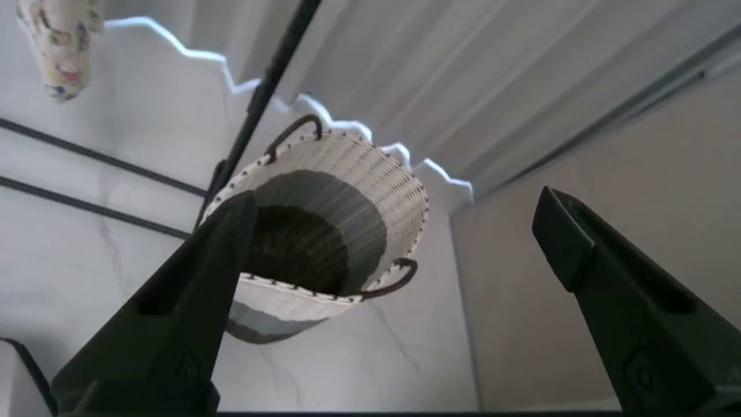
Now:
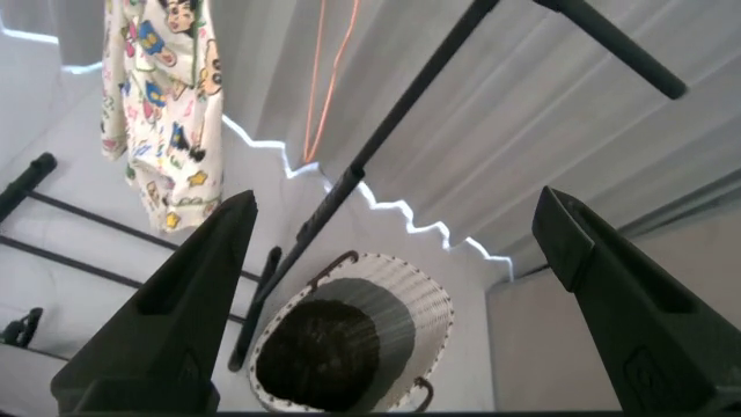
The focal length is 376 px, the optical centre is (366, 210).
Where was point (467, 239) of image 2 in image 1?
[426, 160]
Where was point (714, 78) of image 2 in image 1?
out of view
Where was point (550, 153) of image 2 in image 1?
[511, 49]
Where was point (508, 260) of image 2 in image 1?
[469, 185]
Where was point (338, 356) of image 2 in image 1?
[303, 274]
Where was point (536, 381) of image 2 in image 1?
[506, 289]
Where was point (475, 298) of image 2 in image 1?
[439, 221]
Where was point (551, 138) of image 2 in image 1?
[512, 30]
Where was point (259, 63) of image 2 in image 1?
out of view
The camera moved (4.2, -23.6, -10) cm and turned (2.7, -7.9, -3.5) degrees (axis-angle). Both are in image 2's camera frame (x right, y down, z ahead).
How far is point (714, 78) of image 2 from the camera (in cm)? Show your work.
Match in image 1: out of view, so can't triangulate
Depth by eye ≈ 96.2 cm
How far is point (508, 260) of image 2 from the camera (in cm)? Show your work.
Match in image 1: (469, 185)
Lens distortion: small
Corrected for the turn = (469, 185) rotated by (-2.7, 7.9, 3.5) degrees = (528, 210)
Parallax in y = 210 − 260 = -50 px
Pixels from centre = 210 − 210 = 0 px
Depth = (focal length × move down − pixels from centre × move ahead) ÷ parallax = (376 × (-23.6) − 0 × (-10)) ÷ (-50) = (-8873.6 − 0) ÷ (-50) = -8873.6 ÷ (-50) = 177.5 cm
